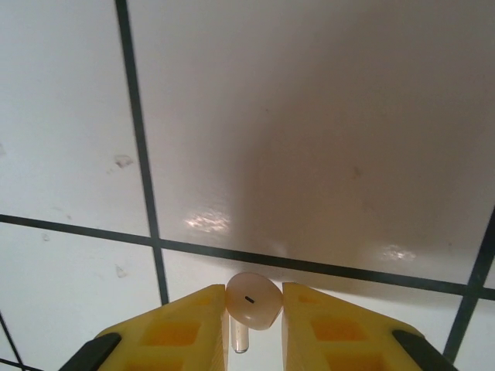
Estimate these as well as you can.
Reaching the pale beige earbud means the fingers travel 0.0 cm left, 0.0 cm up and 0.1 cm forward.
